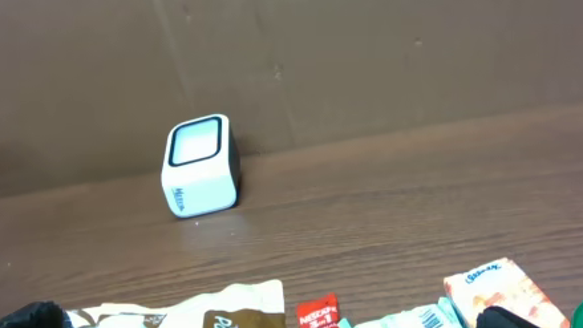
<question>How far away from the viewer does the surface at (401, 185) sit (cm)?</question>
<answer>That's 48.4cm.</answer>
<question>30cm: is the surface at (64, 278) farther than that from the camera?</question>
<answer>Yes</answer>
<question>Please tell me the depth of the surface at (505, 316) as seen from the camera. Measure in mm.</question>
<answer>86mm from the camera.</answer>
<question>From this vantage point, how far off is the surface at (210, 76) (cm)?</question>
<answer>Roughly 62.8cm.</answer>
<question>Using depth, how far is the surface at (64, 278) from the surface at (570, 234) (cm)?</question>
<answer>roughly 51.6cm</answer>
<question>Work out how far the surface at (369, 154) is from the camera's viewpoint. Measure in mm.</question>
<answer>That's 571mm.</answer>
